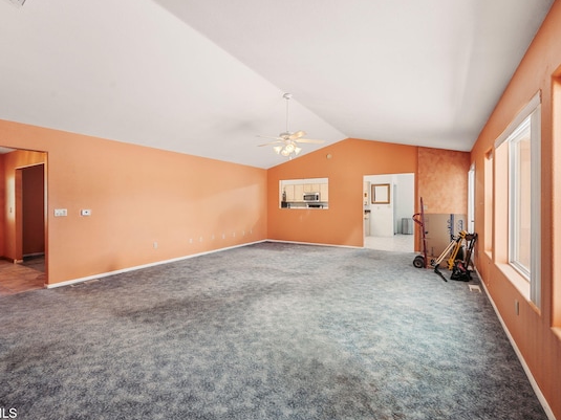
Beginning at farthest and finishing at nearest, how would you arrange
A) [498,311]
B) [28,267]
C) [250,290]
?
[28,267] → [250,290] → [498,311]

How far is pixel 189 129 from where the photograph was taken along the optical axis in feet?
19.2

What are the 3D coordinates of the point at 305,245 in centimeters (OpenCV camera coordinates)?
(78, 113, 918)

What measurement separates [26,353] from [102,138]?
12.9 feet

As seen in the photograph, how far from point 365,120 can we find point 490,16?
3.92 metres

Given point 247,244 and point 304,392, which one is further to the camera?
point 247,244

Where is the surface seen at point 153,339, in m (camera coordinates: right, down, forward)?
(-1.26, 1.29, 2.84)

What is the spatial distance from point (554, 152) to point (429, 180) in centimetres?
628

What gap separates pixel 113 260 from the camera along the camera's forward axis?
5527mm

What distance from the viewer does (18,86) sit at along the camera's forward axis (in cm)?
351

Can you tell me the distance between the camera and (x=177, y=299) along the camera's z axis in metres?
4.07

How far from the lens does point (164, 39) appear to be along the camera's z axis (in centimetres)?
310

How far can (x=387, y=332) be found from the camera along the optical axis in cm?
302

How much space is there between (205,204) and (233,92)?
3.75 m

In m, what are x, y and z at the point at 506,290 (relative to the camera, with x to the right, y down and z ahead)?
(2.33, 0.83, 3.01)

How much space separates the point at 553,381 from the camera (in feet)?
5.77

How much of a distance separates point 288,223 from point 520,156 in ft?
22.9

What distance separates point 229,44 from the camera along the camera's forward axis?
126 inches

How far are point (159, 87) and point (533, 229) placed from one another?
455 cm

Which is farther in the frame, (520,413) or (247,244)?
(247,244)

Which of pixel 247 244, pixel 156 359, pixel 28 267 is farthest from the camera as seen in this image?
pixel 247 244

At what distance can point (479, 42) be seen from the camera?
2235 mm
